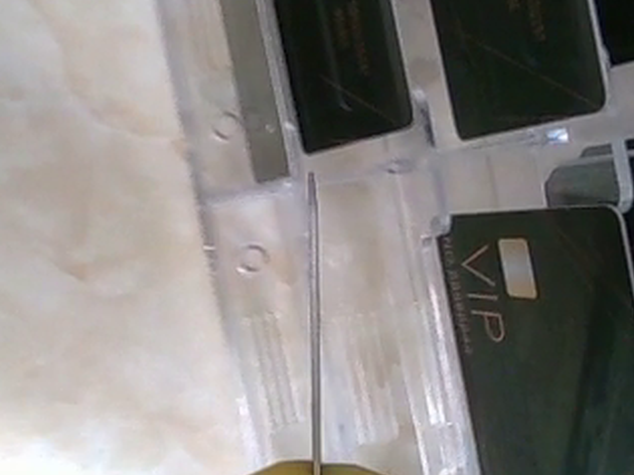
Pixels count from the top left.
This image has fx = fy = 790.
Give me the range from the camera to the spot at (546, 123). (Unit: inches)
It's roughly 5.1 in from the lens.
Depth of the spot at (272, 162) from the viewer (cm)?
The depth is 21.4 cm.
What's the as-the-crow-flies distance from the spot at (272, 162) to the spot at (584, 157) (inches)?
Close to 4.1 in.
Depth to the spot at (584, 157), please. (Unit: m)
I'd estimate 0.126 m.
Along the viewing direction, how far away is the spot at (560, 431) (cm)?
Roughly 14.0 cm.
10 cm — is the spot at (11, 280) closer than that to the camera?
no
